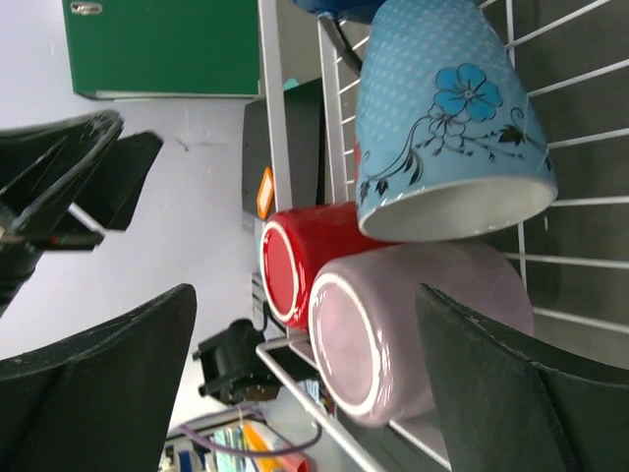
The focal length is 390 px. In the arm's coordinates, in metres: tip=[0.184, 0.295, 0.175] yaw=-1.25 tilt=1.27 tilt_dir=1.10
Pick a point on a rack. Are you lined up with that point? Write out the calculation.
Rack: pixel (593, 329)
Going straight down, the gripper lands at: (457, 274)
Error right in the image ≈ 0.017 m
Error up in the image ≈ -0.034 m
Image right, in the arm's axes = (cos(yaw), sin(yaw)) = (cos(-1.25), sin(-1.25)) = (0.315, -0.949)
Image up, in the arm's axes = (-sin(yaw), cos(yaw)) = (0.949, 0.315)
Move = error right × image right + error up × image up = 0.017 × (0.315, -0.949) + (-0.034) × (0.949, 0.315) = (-0.027, -0.027) m
Goal = tip + move = (0.184, 0.295) + (-0.027, -0.027) = (0.157, 0.268) m
Length of the move = √((-0.027)² + (-0.027)²) = 0.038 m
Lined up (within 0.02 m)? 0.038 ≥ 0.02, so no
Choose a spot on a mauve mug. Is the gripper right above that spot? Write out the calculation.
Mauve mug: pixel (364, 319)
Going straight down, the gripper lands at: (457, 274)
Error right in the image ≈ -0.003 m
Error up in the image ≈ -0.017 m
Image right, in the arm's axes = (cos(yaw), sin(yaw)) = (cos(-1.25), sin(-1.25)) = (0.315, -0.949)
Image up, in the arm's axes = (-sin(yaw), cos(yaw)) = (0.949, 0.315)
Move = error right × image right + error up × image up = -0.003 × (0.315, -0.949) + (-0.017) × (0.949, 0.315) = (-0.017, -0.003) m
Goal = tip + move = (0.184, 0.295) + (-0.017, -0.003) = (0.167, 0.292) m
Length of the move = √((-0.017)² + (-0.003)²) = 0.017 m
Lined up (within 0.02 m)? 0.017 < 0.02, so yes
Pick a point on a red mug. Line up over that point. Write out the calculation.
Red mug: pixel (302, 238)
Going straight down, the gripper lands at: (457, 274)
Error right in the image ≈ -0.083 m
Error up in the image ≈ 0.010 m
Image right, in the arm's axes = (cos(yaw), sin(yaw)) = (cos(-1.25), sin(-1.25)) = (0.315, -0.949)
Image up, in the arm's axes = (-sin(yaw), cos(yaw)) = (0.949, 0.315)
Move = error right × image right + error up × image up = -0.083 × (0.315, -0.949) + 0.010 × (0.949, 0.315) = (-0.017, 0.082) m
Goal = tip + move = (0.184, 0.295) + (-0.017, 0.082) = (0.167, 0.377) m
Length of the move = √((-0.017)² + 0.082²) = 0.084 m
Lined up before moving (within 0.02 m)? 0.084 ≥ 0.02, so no
